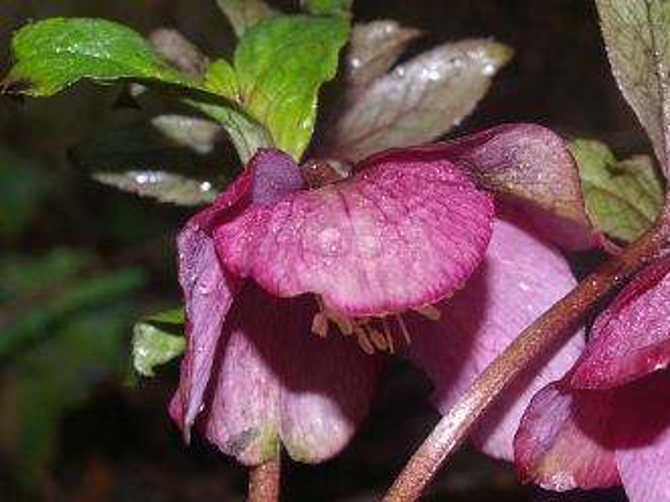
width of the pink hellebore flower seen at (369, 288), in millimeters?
68 mm.
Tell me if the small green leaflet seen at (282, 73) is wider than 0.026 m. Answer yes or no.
No.
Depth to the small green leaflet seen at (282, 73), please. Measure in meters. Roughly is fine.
0.32 m.
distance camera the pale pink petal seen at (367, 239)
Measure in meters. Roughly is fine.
0.28 m.
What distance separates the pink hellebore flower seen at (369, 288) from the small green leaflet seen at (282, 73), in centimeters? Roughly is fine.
6 cm.
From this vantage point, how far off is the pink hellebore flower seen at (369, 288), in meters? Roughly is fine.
0.27 m.
